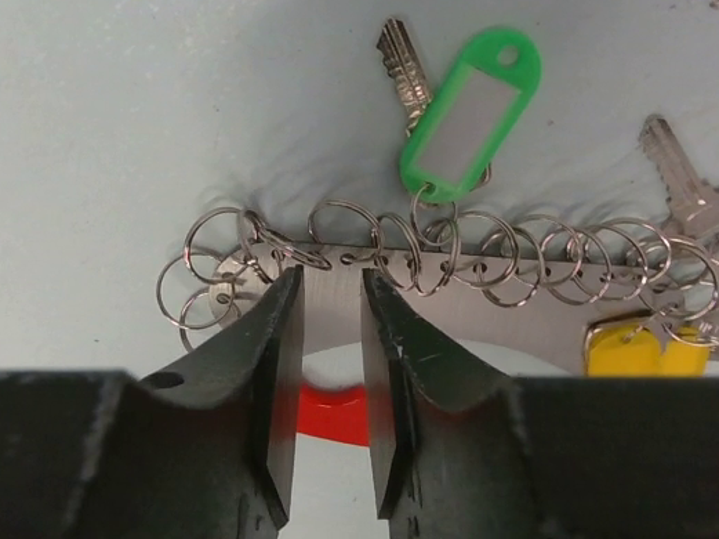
**Let's figure out how wide the green tag at (x=490, y=86) is. Tell me briefly.**
Something like 0.9 in.

**closer one? the green tag at (x=490, y=86) / the silver key at (x=711, y=214)
Tell me briefly.**
The green tag sits closer.

**How far do you reckon the silver key at (x=711, y=214) is from the green tag at (x=490, y=86)? Tell me briefly.**
Around 3.3 in, point to point.

**Give me the longest visible dimension of the green tag at (x=490, y=86). Tell me briefly.**
Roughly 1.8 in at its longest.

